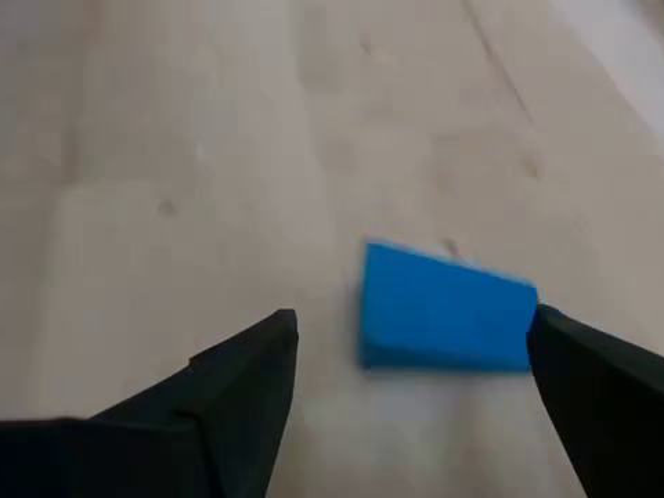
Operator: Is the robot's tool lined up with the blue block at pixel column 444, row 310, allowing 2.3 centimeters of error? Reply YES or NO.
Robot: YES
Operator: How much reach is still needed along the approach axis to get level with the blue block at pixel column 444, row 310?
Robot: That'd be 16 millimeters.
